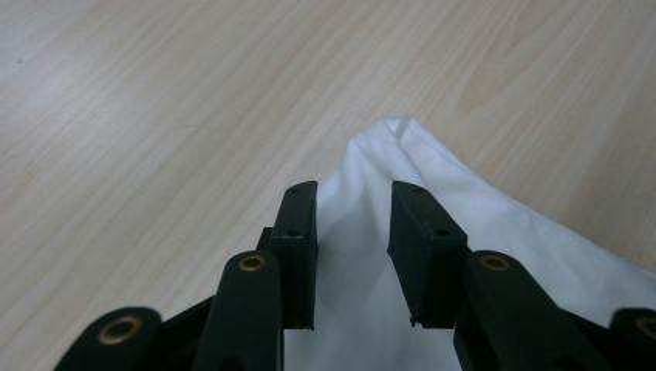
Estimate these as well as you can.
Looking through the camera, the cloth @ 403,163 is about 16 cm away.
In this image, the depth of point 548,190 is roughly 15 cm.
Measured from the camera, the closer of point 407,45 and point 85,292 is point 85,292.
A straight line from the cloth @ 403,163 to point 407,45 would be 7 cm long.
Weighing point 628,203 against point 469,279 for camera distance, the nearer is point 469,279.
Point 300,102 has a depth from the camera of 18 cm.
Point 399,118 appears at a camera distance of 17 cm.
